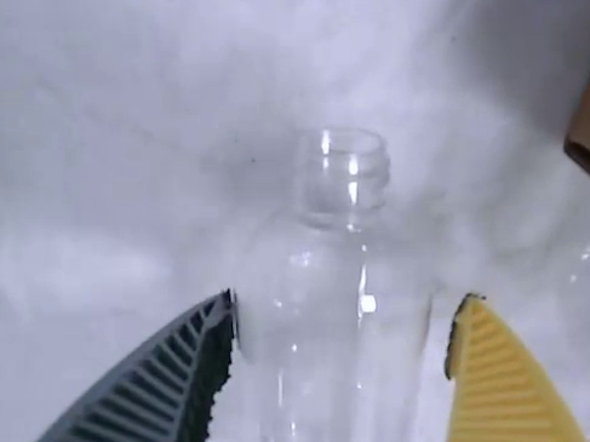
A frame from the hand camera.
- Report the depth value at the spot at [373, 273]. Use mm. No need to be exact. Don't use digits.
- One hundred thirty-eight millimetres.
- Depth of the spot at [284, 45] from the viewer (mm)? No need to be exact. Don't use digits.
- One hundred seventeen millimetres.
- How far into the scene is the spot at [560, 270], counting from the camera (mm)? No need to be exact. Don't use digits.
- One hundred forty-four millimetres.
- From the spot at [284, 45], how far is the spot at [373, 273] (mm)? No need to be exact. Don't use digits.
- Fifty-nine millimetres.
